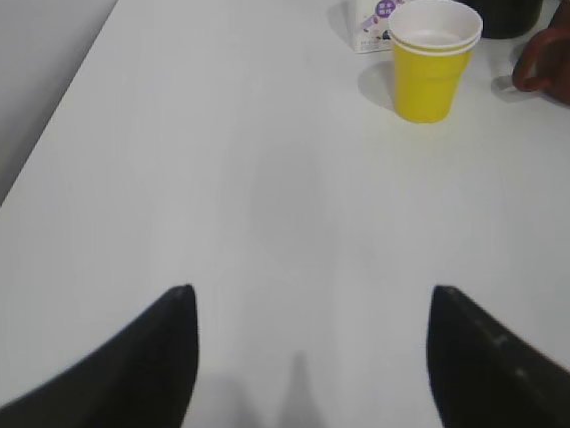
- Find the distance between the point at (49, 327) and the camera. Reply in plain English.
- 33.0 cm from the camera.
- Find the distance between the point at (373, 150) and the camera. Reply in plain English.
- 40.8 cm from the camera.
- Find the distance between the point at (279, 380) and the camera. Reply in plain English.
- 29.4 cm from the camera.
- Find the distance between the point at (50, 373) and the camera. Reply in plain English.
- 31.0 cm from the camera.
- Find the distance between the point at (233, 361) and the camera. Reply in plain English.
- 30.4 cm from the camera.
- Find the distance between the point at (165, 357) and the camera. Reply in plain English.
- 9.7 cm from the camera.
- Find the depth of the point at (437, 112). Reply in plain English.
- 41.7 cm from the camera.
